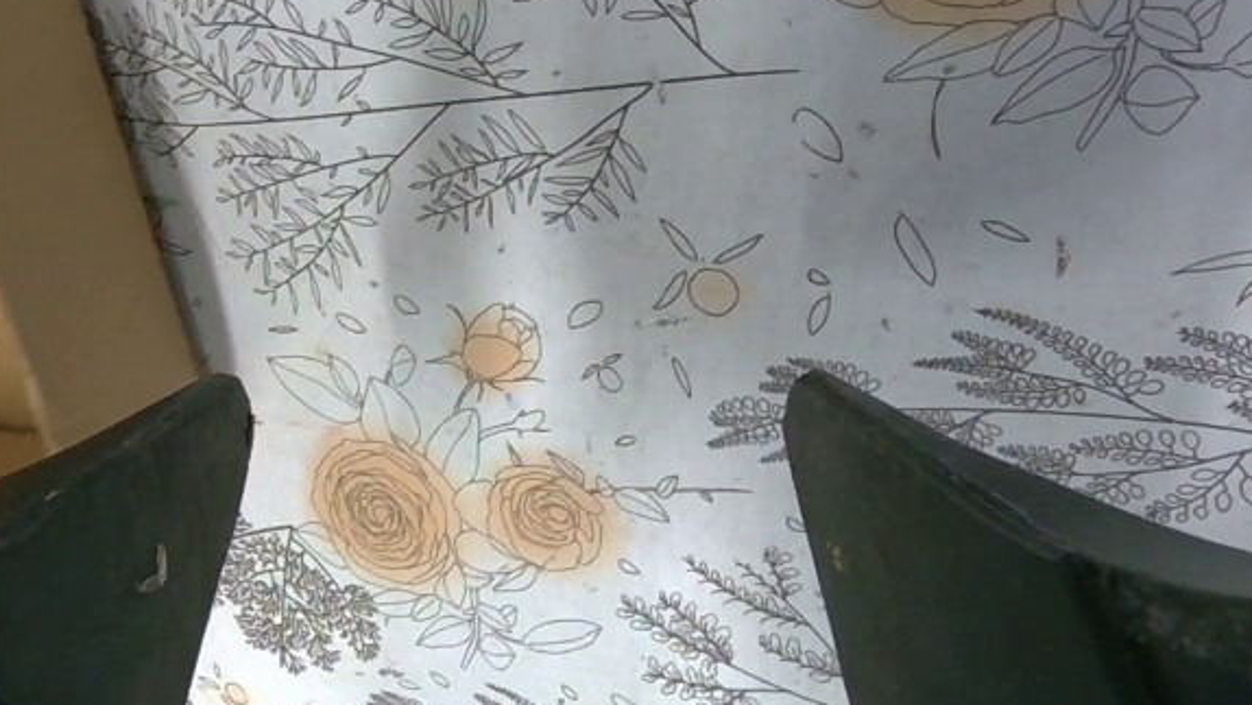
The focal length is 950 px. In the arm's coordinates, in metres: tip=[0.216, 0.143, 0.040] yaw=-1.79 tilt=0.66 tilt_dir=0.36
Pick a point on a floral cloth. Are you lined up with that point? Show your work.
Floral cloth: at (688, 70)
Going straight down, the gripper lands at: (596, 312)
Offset right in the picture ≈ 0.015 m
Offset up in the picture ≈ 0.046 m
Picture right, in the arm's axes = (cos(yaw), sin(yaw)) = (cos(-1.79), sin(-1.79)) = (-0.217, -0.976)
Picture up, in the arm's axes = (-sin(yaw), cos(yaw)) = (0.976, -0.217)
Move = offset right × picture right + offset up × picture up = 0.015 × (-0.217, -0.976) + 0.046 × (0.976, -0.217) = (0.042, -0.025) m
New position = tip + move = (0.216, 0.143) + (0.042, -0.025) = (0.258, 0.118) m
Distance to move = √(0.042² + (-0.025)²) = 0.049 m
Lined up (within 0.02 m)? 0.049 ≥ 0.02, so no
